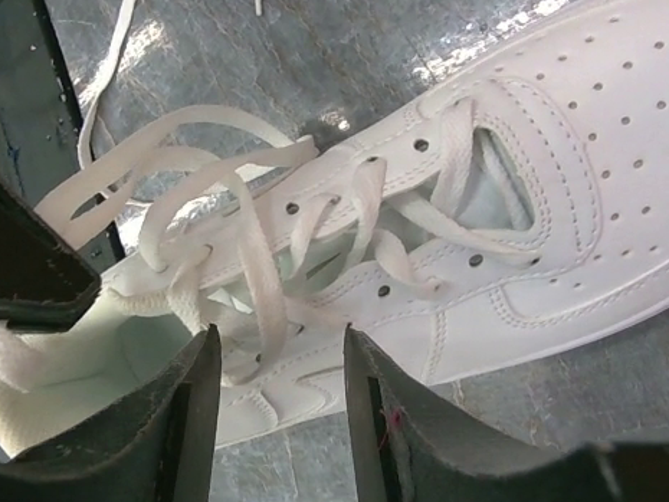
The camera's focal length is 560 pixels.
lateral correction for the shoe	Right.
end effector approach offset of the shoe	0.8 in.
